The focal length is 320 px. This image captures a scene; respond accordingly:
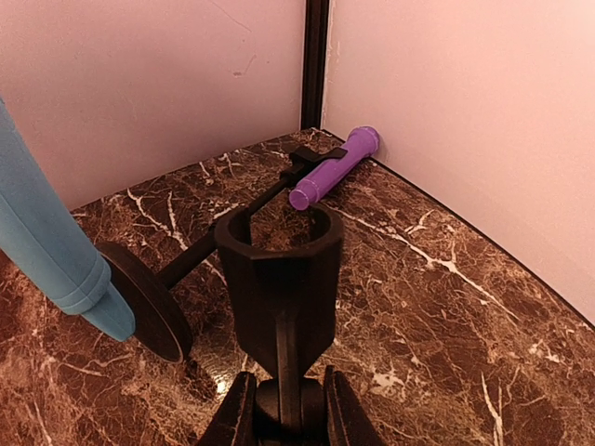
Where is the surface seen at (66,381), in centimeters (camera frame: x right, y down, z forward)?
(-19.6, 13.9, 21.0)

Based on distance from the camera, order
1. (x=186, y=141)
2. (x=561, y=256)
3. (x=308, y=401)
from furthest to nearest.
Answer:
(x=186, y=141)
(x=561, y=256)
(x=308, y=401)

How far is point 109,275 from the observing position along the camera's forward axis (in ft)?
0.417

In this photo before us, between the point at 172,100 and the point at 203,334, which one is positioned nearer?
the point at 203,334

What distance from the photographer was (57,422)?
0.591ft

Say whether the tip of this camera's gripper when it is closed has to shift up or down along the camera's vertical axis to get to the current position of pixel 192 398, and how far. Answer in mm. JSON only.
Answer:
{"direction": "down", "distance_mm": 85}

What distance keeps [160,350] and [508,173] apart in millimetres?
424

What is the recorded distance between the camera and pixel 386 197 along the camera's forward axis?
1.376ft

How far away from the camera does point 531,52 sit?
0.247 m

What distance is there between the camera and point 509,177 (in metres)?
0.334

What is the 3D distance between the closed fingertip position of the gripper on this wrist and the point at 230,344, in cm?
17.8

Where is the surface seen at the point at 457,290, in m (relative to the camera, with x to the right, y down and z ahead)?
(0.180, 0.071, 0.303)

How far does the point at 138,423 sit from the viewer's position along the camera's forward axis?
195 millimetres

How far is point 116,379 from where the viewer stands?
220 millimetres

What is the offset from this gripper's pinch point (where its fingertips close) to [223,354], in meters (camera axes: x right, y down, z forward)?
(-0.055, 0.058, 0.155)

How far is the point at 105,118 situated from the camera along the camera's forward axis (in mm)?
388

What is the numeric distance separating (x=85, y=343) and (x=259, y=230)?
224mm

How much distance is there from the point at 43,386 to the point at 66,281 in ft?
0.664

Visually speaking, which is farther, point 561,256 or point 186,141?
point 186,141

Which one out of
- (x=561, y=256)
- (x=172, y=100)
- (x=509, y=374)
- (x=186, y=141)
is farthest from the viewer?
(x=186, y=141)

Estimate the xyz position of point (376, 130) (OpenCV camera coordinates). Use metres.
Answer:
(0.139, -0.149, 0.482)

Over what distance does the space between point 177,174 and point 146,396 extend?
1.053 feet

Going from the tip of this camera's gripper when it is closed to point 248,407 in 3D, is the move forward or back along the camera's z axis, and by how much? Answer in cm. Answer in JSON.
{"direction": "back", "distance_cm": 2.2}

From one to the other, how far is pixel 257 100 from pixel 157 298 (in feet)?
1.443

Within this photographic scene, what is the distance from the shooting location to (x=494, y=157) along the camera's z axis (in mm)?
342

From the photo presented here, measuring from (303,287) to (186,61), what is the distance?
17.76 inches
